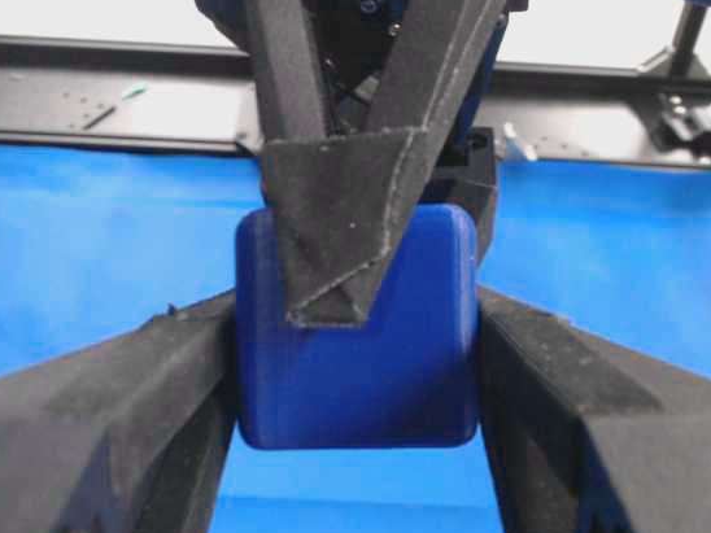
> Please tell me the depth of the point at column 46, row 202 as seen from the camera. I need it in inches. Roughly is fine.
26
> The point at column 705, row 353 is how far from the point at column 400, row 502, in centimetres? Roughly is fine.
25
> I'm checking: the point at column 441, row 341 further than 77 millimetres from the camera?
yes
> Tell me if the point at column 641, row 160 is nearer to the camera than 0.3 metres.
no
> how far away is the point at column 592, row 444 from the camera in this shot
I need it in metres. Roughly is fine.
0.09
